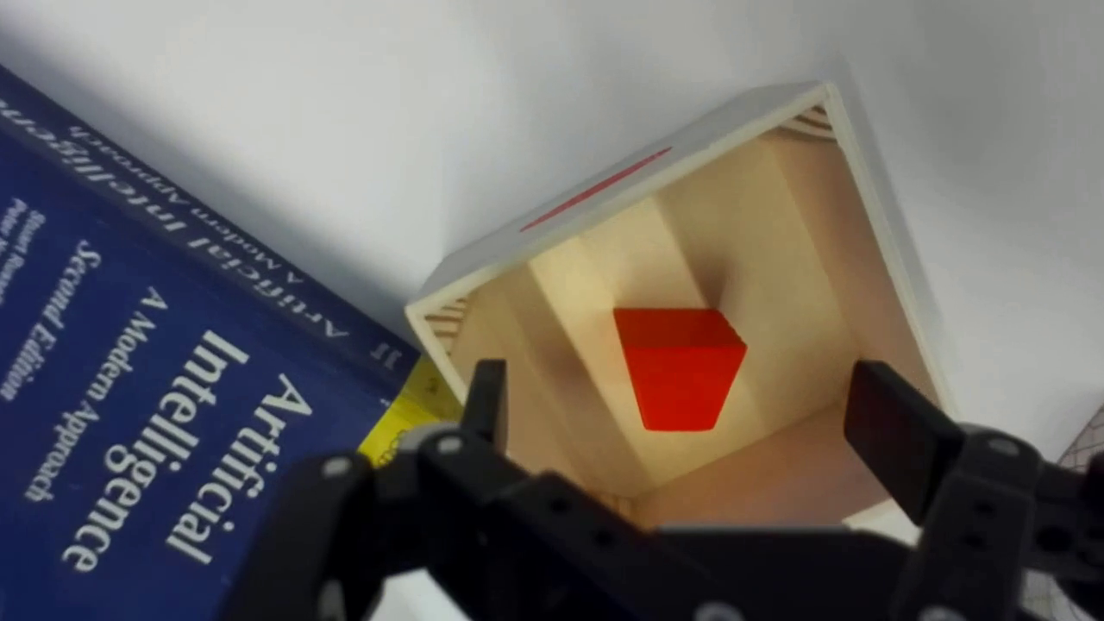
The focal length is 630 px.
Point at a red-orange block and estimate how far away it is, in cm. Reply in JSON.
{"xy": [680, 379], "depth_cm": 22.0}
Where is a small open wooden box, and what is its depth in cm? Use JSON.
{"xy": [759, 216], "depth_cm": 23.5}
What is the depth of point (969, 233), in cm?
23.9
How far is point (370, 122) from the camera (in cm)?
22.5
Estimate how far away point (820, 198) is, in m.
0.212
